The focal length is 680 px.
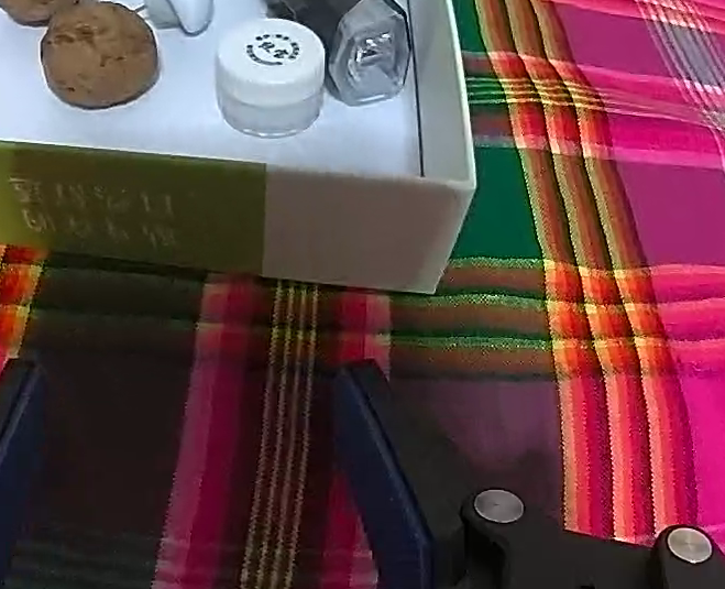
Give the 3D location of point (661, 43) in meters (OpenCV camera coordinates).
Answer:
(0.111, -0.082, 0.213)

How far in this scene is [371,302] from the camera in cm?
14.3

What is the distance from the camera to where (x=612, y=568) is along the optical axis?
0.079 metres

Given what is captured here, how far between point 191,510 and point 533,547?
0.212 feet

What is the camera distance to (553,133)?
0.177m

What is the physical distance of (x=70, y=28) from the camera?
0.145m

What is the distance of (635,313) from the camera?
15.0 centimetres

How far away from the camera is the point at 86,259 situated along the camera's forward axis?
137 mm

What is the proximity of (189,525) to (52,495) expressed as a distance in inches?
1.03

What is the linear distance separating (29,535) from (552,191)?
140mm

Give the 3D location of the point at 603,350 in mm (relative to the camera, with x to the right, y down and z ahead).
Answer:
(54, 13, 144)

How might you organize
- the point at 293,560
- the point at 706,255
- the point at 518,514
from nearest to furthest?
1. the point at 518,514
2. the point at 293,560
3. the point at 706,255

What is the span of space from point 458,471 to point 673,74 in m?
0.175

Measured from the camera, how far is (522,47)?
19.7cm

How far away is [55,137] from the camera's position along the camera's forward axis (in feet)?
0.507

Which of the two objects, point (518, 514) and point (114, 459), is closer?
point (518, 514)

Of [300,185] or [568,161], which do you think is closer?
[300,185]

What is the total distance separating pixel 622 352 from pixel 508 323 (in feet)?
0.091

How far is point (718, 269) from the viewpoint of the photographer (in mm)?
161

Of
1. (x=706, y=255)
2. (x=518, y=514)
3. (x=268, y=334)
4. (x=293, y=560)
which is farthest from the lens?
(x=706, y=255)

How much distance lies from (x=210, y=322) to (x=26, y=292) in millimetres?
41

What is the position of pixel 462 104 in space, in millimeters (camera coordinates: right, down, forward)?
(21, -36, 128)
